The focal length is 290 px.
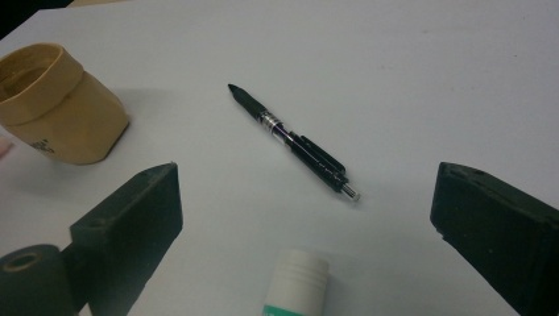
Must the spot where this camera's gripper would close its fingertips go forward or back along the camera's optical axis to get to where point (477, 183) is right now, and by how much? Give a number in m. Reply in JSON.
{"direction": "back", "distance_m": 0.035}

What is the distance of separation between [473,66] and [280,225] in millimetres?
171

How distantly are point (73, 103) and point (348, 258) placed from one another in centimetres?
21.7

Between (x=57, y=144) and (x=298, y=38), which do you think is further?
(x=298, y=38)

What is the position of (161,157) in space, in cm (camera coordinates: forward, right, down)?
(22.7, -9.3, 0.0)

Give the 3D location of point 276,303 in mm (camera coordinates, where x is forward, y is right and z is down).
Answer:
(121, -1, 62)

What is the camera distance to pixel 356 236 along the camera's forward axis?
0.497 ft

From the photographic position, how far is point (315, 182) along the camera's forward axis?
6.97 inches

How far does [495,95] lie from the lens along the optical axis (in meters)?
0.179

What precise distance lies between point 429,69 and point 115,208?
21.6 cm

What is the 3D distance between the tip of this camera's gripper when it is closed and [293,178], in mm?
71

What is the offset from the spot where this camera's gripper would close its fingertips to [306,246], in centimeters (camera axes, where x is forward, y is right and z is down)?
(4.3, 0.6, 4.2)

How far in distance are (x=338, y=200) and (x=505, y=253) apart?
98mm

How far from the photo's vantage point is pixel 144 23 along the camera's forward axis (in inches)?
15.24

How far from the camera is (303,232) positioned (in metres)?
0.161

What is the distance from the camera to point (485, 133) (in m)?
0.165

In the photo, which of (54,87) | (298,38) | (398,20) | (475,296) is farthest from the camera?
(298,38)

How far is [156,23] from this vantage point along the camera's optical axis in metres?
0.377

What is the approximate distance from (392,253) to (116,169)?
8.37 inches

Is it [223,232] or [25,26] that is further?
[25,26]

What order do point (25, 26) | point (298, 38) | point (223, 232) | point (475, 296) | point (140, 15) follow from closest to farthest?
point (475, 296) < point (223, 232) < point (298, 38) < point (140, 15) < point (25, 26)

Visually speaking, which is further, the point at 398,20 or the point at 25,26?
the point at 25,26

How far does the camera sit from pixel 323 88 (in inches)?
8.74

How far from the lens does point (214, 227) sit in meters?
0.178

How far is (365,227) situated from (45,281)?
137 millimetres

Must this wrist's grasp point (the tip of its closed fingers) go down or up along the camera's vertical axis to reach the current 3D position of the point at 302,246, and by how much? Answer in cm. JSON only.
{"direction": "down", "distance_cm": 4.2}

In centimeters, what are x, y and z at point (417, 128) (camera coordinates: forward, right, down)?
(18.0, 8.7, -1.8)
